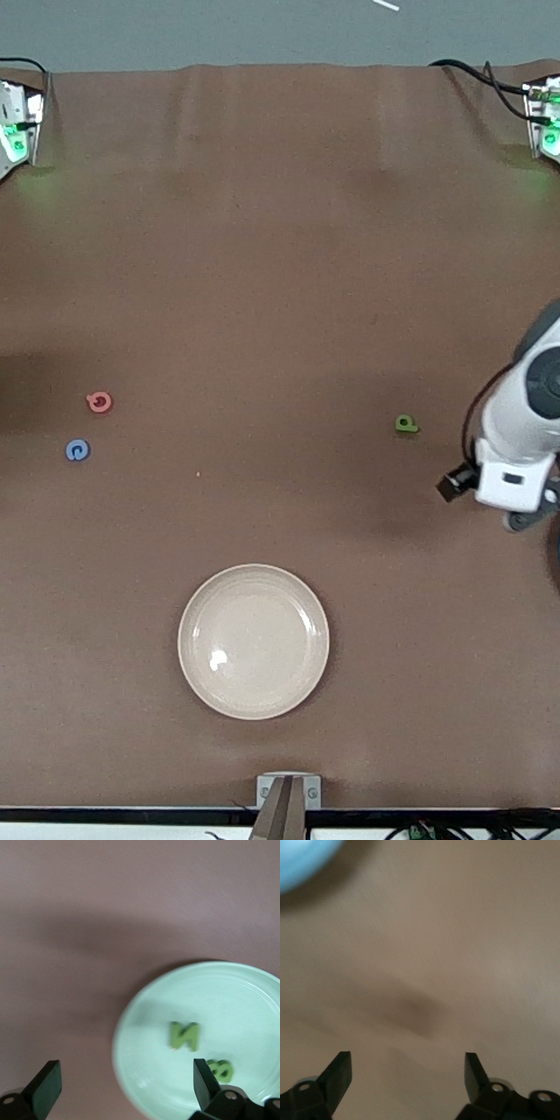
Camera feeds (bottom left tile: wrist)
For the fingers to line up with the plate located at (256, 1014), the hand should shift 13cm to the right.
The distance between the camera and the plate located at (256, 1014) comes out to 23cm.
